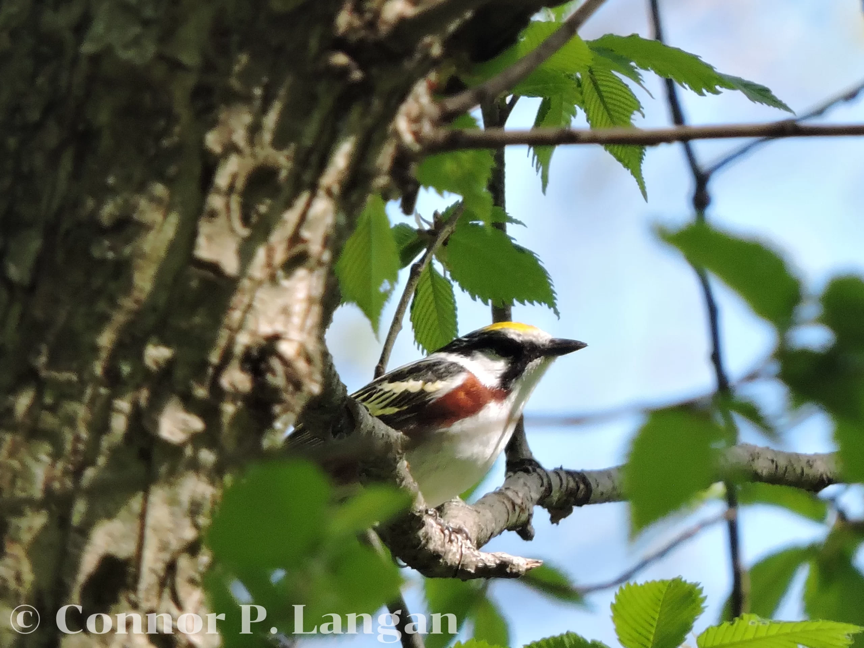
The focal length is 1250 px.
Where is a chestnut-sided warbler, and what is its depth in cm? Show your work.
Position in the image: (459, 402)
Edge pixels: (293, 446), (573, 340)
Size in the image = sqrt((573 - 293)**2 + (446 - 340)**2) = 299 px
Real size ~ 10.2 cm
Distance = focal length * real size / size in the image = 1250 * 10.2 / 299 = 42.6 cm
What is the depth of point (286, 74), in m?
0.226
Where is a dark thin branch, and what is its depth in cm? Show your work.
Position in the image: (413, 286)
Edge pixels: (375, 376), (460, 207)
Size in the image = sqrt((460 - 375)**2 + (376 - 207)**2) = 189 px
Real size ~ 5.2 cm
Distance = focal length * real size / size in the image = 1250 * 5.2 / 189 = 34.4 cm
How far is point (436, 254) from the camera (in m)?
0.349
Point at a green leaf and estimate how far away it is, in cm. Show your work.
Position in the image: (682, 68)
Edge pixels: (592, 41), (790, 110)
Size in the image = sqrt((790 - 592)**2 + (110 - 41)**2) = 210 px
Real size ~ 5.0 cm
Distance = focal length * real size / size in the image = 1250 * 5.0 / 210 = 29.8 cm
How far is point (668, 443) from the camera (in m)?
0.192
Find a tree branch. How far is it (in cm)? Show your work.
Position in the image: (562, 496)
Edge pixels: (389, 544), (831, 454)
Size in the image = sqrt((831 - 389)**2 + (544 - 454)**2) = 451 px
Real size ~ 13.4 cm
Distance = focal length * real size / size in the image = 1250 * 13.4 / 451 = 37.1 cm
